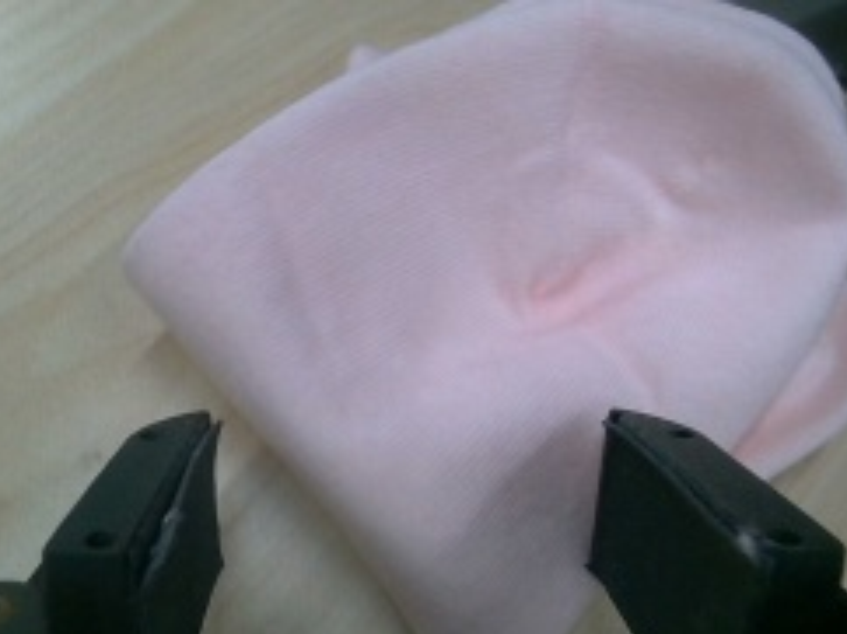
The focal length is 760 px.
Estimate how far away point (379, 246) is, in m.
0.095
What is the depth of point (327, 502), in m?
0.094
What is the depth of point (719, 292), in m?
0.099
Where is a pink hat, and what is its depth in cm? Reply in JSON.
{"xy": [537, 295], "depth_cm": 10.1}
